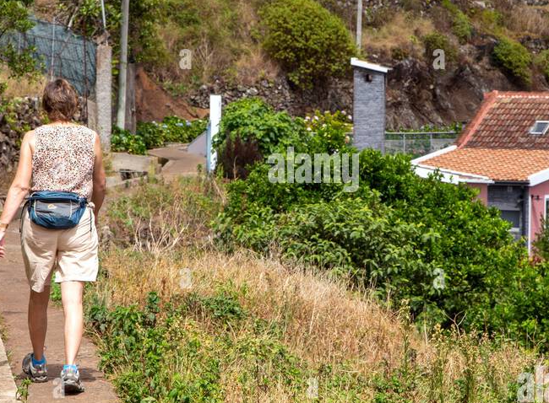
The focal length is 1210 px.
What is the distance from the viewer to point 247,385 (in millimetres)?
8120

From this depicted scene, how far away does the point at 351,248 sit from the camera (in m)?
16.0

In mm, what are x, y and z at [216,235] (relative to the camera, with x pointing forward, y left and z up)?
(16954, 807, -478)

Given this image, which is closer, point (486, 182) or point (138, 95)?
point (486, 182)

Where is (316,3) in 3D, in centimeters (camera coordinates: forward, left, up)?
(4686, -162, 766)

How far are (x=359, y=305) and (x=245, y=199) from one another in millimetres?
5310

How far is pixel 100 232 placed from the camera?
16.1m

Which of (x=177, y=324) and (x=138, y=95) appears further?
(x=138, y=95)

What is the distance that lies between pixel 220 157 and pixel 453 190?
4.48 m

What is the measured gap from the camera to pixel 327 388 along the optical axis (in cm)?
827

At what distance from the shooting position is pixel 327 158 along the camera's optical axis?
60.1 ft

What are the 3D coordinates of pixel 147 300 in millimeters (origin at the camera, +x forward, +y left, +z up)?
(10732, 1121, -877)

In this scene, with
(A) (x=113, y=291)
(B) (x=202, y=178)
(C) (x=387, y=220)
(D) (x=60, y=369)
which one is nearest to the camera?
(D) (x=60, y=369)

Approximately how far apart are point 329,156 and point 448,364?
8.55 metres

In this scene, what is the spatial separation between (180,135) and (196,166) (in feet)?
25.7

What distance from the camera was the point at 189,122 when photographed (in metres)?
37.1

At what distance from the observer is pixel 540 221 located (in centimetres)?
3100

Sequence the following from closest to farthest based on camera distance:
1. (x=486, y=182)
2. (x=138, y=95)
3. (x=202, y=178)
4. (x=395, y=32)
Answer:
(x=202, y=178), (x=486, y=182), (x=138, y=95), (x=395, y=32)

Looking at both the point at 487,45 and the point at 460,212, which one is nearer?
the point at 460,212

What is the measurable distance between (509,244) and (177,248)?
21.3 ft

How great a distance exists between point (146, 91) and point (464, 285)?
2270cm

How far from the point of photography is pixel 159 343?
9.02 m

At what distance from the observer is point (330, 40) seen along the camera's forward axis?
147 feet
